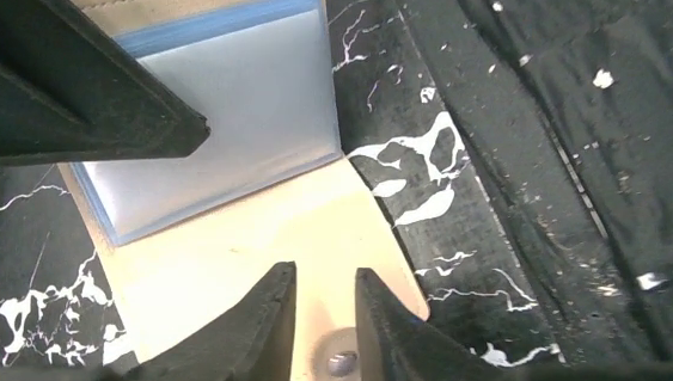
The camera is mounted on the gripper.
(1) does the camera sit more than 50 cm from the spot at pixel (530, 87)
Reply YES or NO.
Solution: NO.
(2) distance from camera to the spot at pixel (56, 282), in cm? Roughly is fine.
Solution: 26 cm.
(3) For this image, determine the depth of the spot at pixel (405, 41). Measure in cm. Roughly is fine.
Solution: 23 cm.
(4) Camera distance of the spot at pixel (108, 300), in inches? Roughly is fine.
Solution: 10 in.
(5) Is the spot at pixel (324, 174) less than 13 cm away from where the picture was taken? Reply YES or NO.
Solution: NO.
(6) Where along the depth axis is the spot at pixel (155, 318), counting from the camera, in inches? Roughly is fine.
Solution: 7 in.
